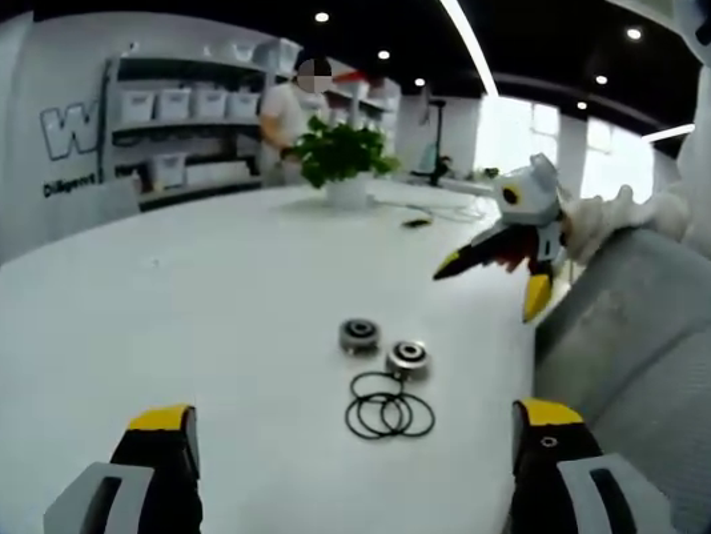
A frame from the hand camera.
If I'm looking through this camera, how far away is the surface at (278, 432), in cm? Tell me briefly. The surface at (278, 432) appears at a camera distance of 17.6 cm.
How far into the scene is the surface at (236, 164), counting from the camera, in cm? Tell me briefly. The camera is separated from the surface at (236, 164) by 243.8 cm.
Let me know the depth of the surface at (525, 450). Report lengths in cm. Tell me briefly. The distance from the camera to the surface at (525, 450) is 6.4 cm.
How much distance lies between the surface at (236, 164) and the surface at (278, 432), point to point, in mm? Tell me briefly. Going straight from the surface at (236, 164) to the surface at (278, 432) covers 2748 mm.
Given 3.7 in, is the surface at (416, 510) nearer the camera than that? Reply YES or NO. NO.
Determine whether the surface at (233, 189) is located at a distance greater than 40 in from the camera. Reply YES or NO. YES.
